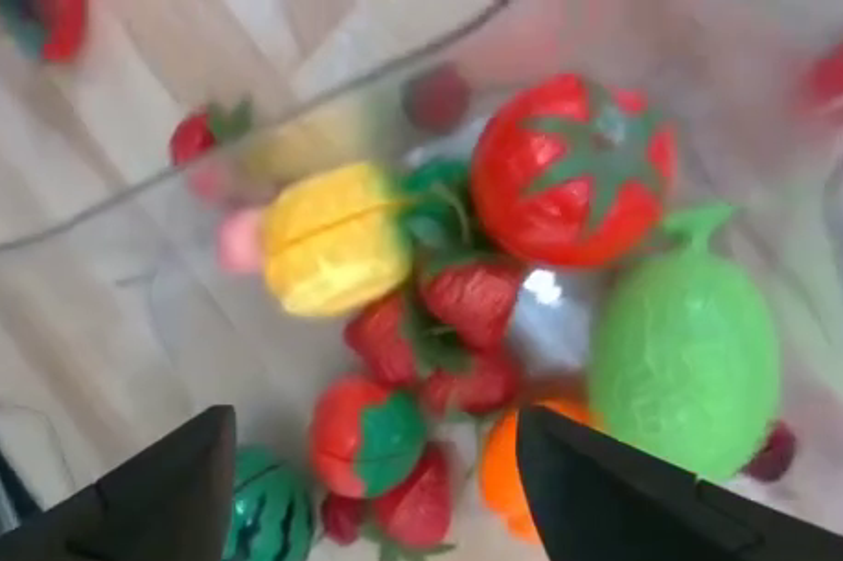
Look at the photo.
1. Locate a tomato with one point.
(569, 168)
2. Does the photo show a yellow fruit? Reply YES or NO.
YES.
